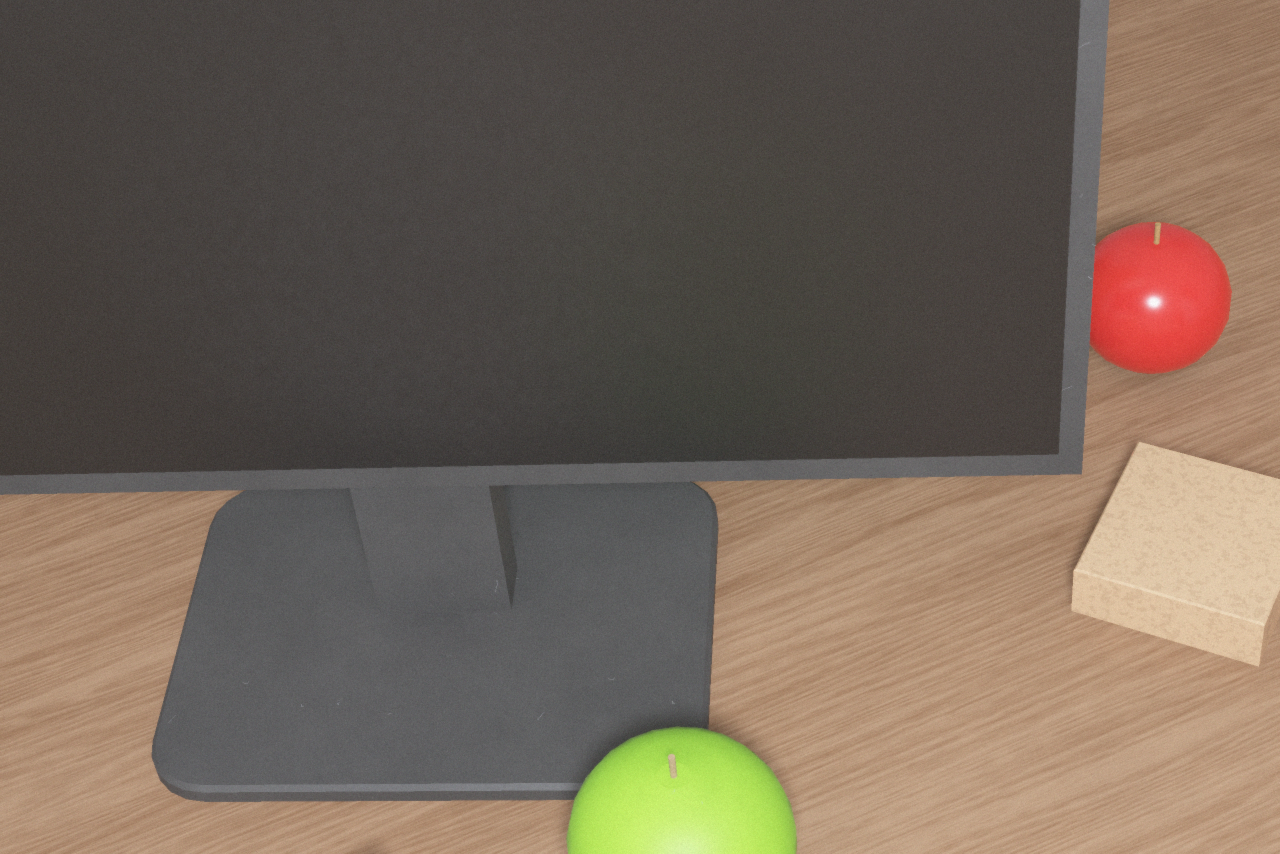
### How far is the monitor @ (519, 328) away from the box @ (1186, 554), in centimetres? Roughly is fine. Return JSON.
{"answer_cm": 29}

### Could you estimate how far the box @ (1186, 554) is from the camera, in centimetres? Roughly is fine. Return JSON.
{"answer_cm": 94}

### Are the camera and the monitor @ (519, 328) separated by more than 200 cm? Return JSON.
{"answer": false}

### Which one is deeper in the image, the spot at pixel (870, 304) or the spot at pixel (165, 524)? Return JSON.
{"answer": "spot at pixel (165, 524)"}

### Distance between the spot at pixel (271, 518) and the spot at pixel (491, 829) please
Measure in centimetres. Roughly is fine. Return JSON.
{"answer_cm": 19}

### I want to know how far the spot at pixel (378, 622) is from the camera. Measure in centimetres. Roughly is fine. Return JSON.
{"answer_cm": 97}

